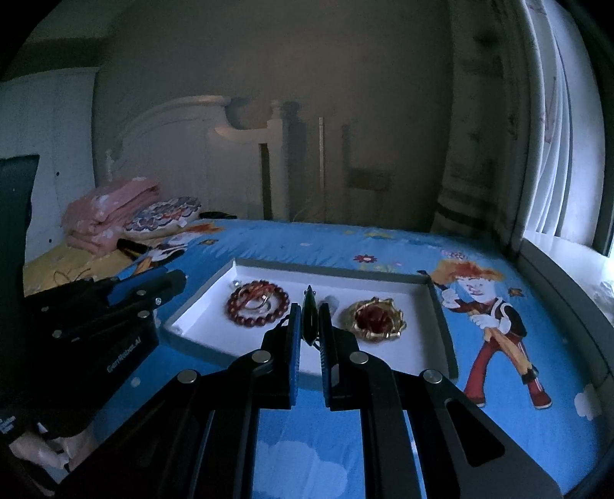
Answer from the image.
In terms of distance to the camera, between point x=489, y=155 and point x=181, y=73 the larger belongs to point x=181, y=73.
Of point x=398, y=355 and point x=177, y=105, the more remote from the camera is point x=177, y=105.
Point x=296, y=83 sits 83.3 centimeters from the camera.
